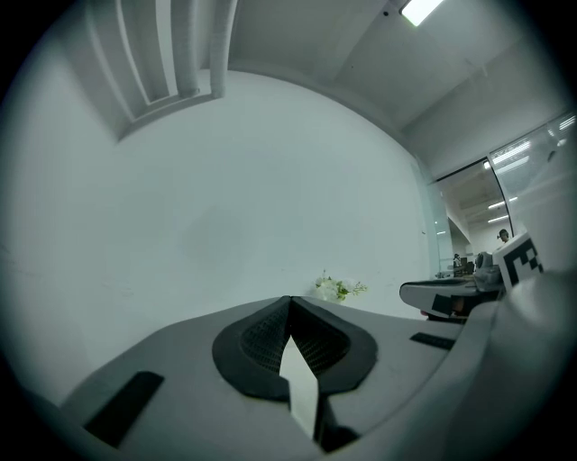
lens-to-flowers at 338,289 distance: 39.4 centimeters
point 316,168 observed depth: 67.1 centimeters
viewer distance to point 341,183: 70.5 centimeters
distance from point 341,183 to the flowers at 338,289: 55.9 centimeters
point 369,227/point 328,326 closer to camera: point 328,326
